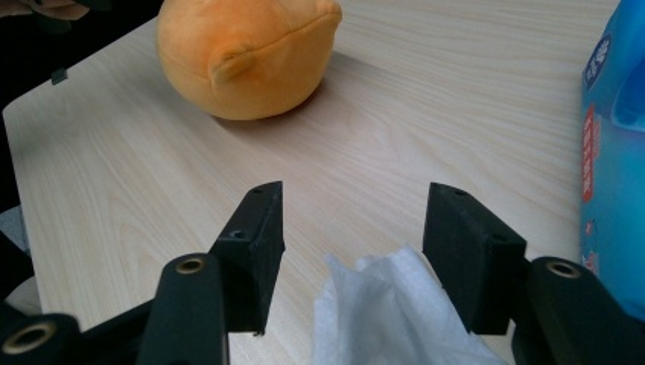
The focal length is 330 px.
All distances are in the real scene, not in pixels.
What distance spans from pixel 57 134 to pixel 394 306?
41.5cm

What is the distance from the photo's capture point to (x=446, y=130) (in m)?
0.222

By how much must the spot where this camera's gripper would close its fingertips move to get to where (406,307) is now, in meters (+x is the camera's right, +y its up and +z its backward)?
(0.031, -0.050, -0.042)

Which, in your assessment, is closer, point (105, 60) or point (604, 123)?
point (604, 123)

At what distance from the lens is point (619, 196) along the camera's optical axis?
0.394 feet

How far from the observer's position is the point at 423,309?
0.150m

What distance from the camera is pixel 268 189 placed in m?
0.098

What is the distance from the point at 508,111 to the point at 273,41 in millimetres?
160

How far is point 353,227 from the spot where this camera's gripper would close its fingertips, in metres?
0.085

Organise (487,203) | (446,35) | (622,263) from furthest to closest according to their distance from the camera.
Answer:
(446,35) > (487,203) > (622,263)

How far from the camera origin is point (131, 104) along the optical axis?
369mm

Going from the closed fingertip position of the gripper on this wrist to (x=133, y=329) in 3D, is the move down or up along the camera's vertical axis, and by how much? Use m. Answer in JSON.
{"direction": "down", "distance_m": 0.020}

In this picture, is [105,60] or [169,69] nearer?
[169,69]

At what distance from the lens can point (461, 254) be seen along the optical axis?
80 mm

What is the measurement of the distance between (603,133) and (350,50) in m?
0.222

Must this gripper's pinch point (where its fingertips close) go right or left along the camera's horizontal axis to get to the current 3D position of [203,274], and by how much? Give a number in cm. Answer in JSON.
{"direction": "left", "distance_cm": 3.2}

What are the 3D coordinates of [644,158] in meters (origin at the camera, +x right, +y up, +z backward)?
(0.114, 0.009, -0.116)

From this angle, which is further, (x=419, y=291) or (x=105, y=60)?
(x=105, y=60)

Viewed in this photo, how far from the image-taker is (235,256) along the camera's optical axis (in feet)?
0.231

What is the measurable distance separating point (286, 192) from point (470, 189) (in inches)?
4.54

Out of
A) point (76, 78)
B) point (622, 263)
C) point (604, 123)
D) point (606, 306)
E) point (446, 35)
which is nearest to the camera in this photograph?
point (606, 306)

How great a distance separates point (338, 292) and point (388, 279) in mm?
26

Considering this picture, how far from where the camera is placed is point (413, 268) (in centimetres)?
16.1

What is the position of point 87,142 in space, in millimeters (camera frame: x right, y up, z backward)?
(-246, 44, -344)

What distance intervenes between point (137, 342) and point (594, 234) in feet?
0.515

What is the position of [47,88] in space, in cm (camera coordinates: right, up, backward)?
(-39.0, 13.5, -46.7)

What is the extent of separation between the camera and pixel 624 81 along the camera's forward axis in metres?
0.145
